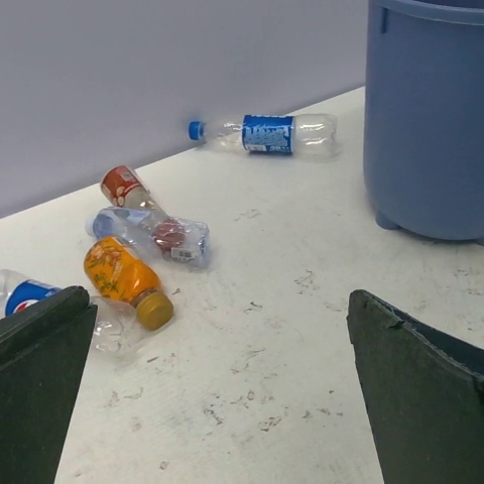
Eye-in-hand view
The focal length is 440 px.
approx. length of the orange bottle (millimetres) ... 121
the orange bottle grasp width (millimetres) ... 50
